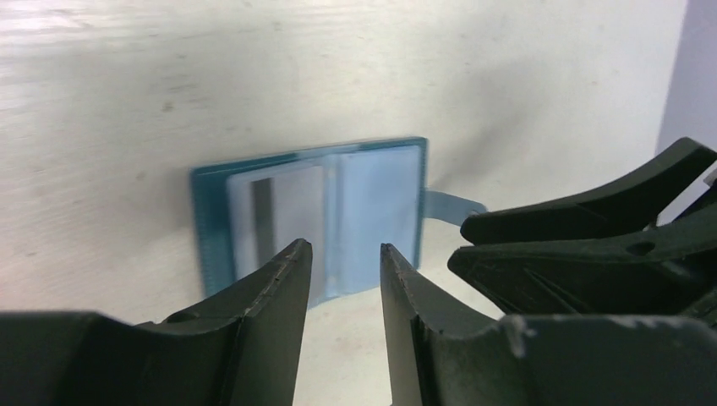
In this photo, of pixel (x=489, y=24) and pixel (x=656, y=130), the more distant one is pixel (x=656, y=130).
From the lens, pixel (x=299, y=78) is about 19.6cm away.
Of pixel (x=100, y=190) and pixel (x=590, y=232), the more distant from the viewpoint is pixel (x=590, y=232).
Pixel (x=80, y=32) has a depth from the camera of 14.0cm.
Between pixel (x=299, y=78) and pixel (x=402, y=314), the distance is 15.6cm.
By my estimate, pixel (x=402, y=314) is 7.7cm from the camera.
The direct distance between pixel (x=100, y=190) and pixel (x=656, y=130) works out to 67.1cm.
